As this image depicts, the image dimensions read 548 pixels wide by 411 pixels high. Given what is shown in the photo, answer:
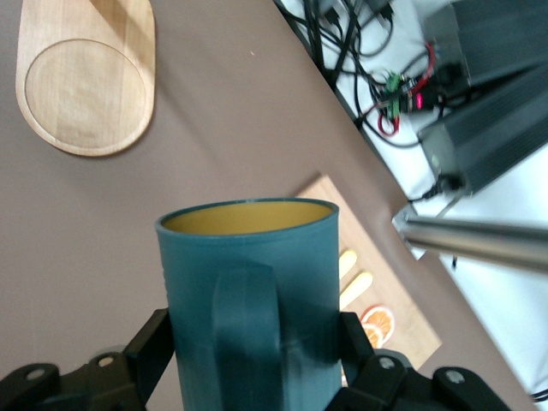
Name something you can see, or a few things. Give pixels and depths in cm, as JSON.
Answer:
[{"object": "cup", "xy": [247, 283], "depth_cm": 10.1}]

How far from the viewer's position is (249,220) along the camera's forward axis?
17.3cm

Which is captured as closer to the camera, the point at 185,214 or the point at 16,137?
the point at 185,214

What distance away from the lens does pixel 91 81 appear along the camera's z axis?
1.199ft

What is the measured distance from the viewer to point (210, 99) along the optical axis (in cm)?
41.5

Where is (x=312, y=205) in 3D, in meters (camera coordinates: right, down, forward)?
(0.017, -0.002, 0.161)

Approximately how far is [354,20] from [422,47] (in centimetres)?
13.2

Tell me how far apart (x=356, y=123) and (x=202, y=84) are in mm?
222

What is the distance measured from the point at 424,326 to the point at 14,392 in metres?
0.524

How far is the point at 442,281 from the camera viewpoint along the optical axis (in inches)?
20.94

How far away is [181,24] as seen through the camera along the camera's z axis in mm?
401

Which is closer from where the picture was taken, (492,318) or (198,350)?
(198,350)

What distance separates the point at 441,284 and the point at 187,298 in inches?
20.40

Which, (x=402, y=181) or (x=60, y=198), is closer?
(x=60, y=198)

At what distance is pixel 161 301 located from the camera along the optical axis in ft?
1.330

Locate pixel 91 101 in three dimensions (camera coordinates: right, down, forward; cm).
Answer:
(-20.6, -12.0, 36.6)

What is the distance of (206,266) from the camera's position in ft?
0.360

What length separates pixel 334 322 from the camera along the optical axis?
0.134 m
